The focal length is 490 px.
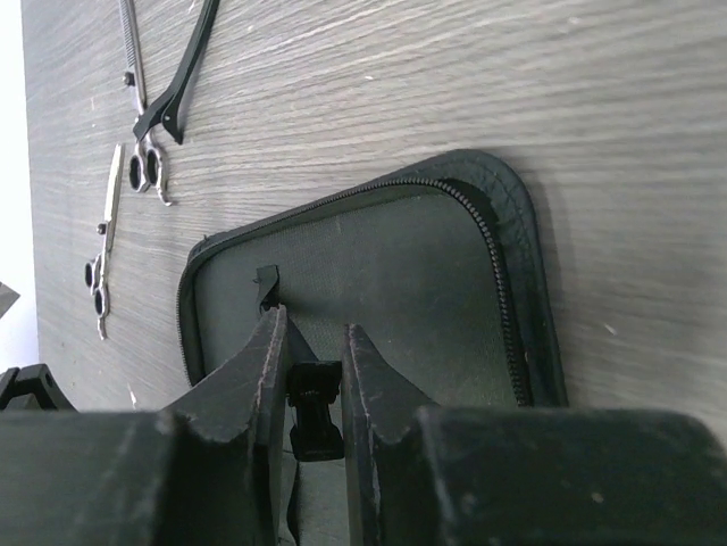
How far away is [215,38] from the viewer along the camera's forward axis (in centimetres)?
25.7

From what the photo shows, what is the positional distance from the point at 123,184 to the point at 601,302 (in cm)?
34.5

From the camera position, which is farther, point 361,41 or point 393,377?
point 361,41

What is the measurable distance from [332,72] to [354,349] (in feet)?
0.43

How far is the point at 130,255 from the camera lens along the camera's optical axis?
361 mm

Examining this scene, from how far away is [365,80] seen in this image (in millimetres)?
186

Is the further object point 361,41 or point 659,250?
point 361,41

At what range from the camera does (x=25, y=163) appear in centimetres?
61.6

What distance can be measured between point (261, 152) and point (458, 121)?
4.32 inches

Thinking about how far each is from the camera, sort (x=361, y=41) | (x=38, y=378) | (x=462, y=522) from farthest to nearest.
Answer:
(x=38, y=378) > (x=361, y=41) > (x=462, y=522)

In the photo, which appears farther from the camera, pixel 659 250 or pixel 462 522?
pixel 659 250

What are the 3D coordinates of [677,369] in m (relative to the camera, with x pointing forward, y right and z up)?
(0.123, 0.076, -0.023)

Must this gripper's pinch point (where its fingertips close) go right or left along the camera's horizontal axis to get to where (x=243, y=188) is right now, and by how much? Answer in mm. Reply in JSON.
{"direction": "left", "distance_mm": 48}

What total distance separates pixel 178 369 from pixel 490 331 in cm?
23.1

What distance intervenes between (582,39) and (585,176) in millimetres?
36

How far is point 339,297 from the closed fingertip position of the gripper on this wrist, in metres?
0.05

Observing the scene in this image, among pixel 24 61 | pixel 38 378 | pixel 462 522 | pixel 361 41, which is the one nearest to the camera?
pixel 462 522

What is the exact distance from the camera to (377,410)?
0.08 meters

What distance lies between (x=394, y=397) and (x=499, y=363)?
0.07 meters

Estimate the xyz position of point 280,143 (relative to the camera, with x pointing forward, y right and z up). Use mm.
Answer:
(224, -39, 59)

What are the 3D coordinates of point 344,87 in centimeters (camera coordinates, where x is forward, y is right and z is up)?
(19.4, -0.8, 7.3)

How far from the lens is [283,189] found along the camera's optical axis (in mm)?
225

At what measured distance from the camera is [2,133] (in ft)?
1.95

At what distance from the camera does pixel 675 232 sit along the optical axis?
4.81 inches

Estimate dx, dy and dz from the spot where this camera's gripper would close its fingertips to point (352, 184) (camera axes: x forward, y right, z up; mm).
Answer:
(46, 9, 52)

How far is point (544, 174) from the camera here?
0.467ft

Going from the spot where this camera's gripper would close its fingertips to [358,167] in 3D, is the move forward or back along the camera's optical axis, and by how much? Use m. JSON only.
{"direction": "forward", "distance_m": 0.043}
